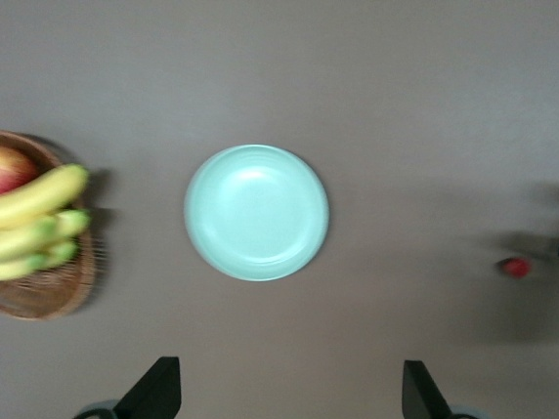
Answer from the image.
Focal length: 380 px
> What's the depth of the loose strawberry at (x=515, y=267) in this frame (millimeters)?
574 millimeters or so.
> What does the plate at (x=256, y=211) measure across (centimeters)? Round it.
roughly 21 centimeters
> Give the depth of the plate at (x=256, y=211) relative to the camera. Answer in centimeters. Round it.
56 centimeters from the camera.
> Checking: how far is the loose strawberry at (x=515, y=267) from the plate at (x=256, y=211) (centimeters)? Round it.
roughly 40 centimeters
